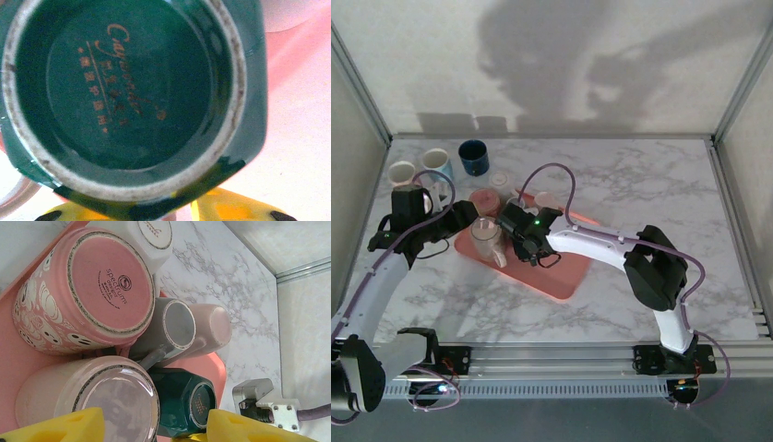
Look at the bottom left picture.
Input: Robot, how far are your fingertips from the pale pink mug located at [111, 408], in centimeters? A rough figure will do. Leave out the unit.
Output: 6
